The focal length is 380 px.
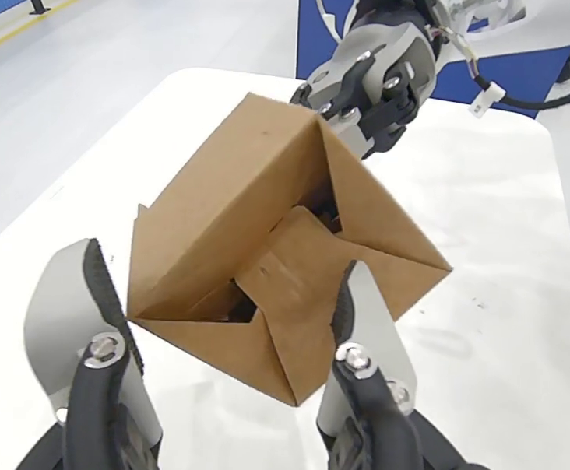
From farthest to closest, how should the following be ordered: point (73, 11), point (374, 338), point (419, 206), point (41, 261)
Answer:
point (73, 11) > point (419, 206) > point (41, 261) > point (374, 338)

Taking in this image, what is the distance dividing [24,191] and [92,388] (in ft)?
5.962

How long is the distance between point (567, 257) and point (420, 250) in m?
0.346

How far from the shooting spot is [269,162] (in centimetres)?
12.8

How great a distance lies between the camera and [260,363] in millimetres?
145

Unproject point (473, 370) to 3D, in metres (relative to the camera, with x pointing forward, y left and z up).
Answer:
(0.303, -0.152, -0.109)

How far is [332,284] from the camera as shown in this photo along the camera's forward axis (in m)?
0.142

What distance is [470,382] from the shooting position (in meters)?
0.296

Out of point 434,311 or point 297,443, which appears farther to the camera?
point 434,311

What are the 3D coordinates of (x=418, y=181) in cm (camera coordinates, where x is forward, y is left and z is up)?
(47.0, -15.9, 6.3)

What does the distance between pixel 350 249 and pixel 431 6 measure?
20.0cm

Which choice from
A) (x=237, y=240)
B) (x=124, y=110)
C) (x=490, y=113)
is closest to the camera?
(x=237, y=240)

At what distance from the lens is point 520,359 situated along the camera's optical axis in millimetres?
311

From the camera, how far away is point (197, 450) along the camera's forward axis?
25.0 centimetres

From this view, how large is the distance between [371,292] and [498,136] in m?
0.523

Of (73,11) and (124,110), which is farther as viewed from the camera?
(73,11)

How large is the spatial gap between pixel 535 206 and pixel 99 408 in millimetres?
497

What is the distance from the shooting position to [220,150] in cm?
15.0

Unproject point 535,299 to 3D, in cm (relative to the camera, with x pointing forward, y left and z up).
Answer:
(35.4, -23.0, -5.9)

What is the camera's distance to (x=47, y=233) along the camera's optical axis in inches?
15.52

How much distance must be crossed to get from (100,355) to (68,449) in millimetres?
24

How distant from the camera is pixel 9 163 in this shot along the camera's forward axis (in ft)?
5.411

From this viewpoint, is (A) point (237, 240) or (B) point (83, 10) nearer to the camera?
(A) point (237, 240)
